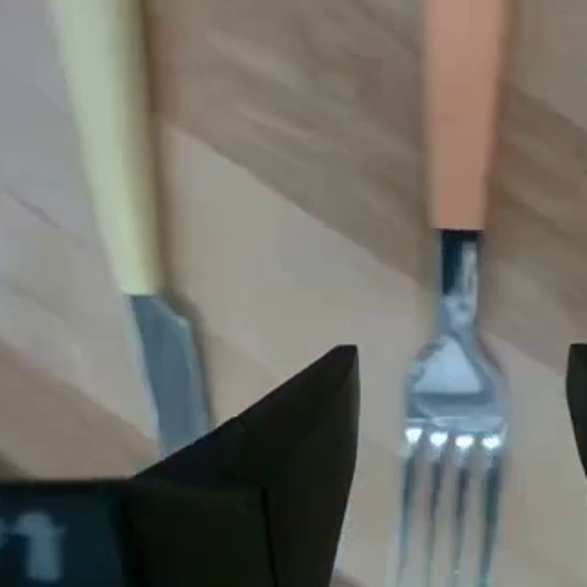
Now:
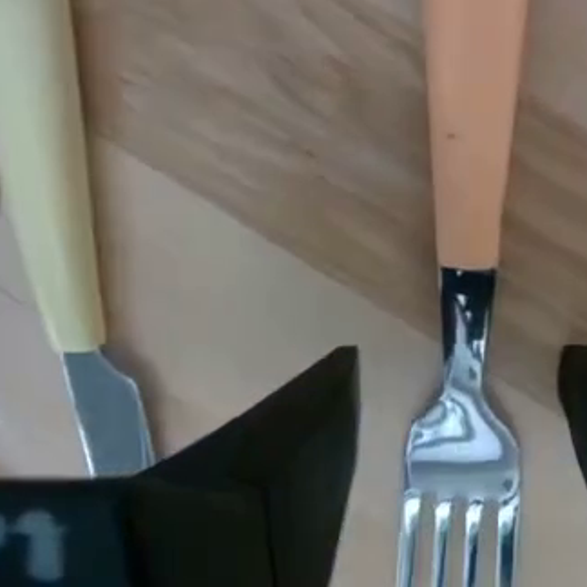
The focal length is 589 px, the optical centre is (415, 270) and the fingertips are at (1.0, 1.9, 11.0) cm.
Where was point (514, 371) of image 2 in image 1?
[500, 322]
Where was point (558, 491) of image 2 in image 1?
[541, 427]
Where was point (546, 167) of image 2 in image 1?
[527, 145]
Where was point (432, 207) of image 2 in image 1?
[427, 177]
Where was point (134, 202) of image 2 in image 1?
[187, 169]
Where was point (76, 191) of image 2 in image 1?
[141, 159]
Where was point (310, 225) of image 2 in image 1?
[329, 191]
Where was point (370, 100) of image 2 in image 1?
[381, 87]
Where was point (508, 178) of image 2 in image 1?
[492, 153]
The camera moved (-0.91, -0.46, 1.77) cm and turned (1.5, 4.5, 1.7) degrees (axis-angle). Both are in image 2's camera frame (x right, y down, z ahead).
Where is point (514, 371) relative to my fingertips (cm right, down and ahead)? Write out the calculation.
In image 1: (500, 322)
Lens distortion: small
With the camera's turn undone = (500, 322) rotated by (-1.5, -4.5, -1.7) degrees = (455, 335)
Disparity in x = 455 - 514 = -59 px
Pixels from centre = 455 - 415 = 40 px
Depth = (focal length * move right - pixels from centre * move ahead) / disparity = (589 * (-0.91) - 40 * 1.77) / (-59) = (-535.99 - 70.8) / (-59) = -606.79 / (-59) = 10.3 cm
Right of the camera = (x - centre x) * depth / focal length = (514 - 415) * 10.3 / 589 = 1.7 cm
Down from the camera = (y - centre y) * depth / focal length = (371 - 270) * 10.3 / 589 = 1.8 cm
Offset = (right, down, depth) - fingertips = (1.7, 1.8, 10.3) - (1.0, 1.9, 11.0) = (0.7, -0.1, -0.7) cm
Between the fingers? yes
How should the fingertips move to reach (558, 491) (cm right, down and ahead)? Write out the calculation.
In image 1: (541, 427)
Lens distortion: small
With the camera's turn undone = (541, 427) rotated by (-1.5, -4.5, -1.7) degrees = (499, 438)
Disparity in x = 499 - 558 = -59 px
Pixels from centre = 499 - 415 = 84 px
Depth = (focal length * move right - pixels from centre * move ahead) / disparity = (589 * (-0.91) - 84 * 1.77) / (-59) = (-535.99 - 148.68) / (-59) = -684.67 / (-59) = 11.6 cm
Right of the camera = (x - centre x) * depth / focal length = (558 - 415) * 11.6 / 589 = 2.8 cm
Down from the camera = (y - centre y) * depth / focal length = (491 - 270) * 11.6 / 589 = 4.4 cm
Offset = (right, down, depth) - fingertips = (2.8, 4.4, 11.6) - (1.0, 1.9, 11.0) = (1.8, 2.5, 0.6) cm
Between the fingers? no
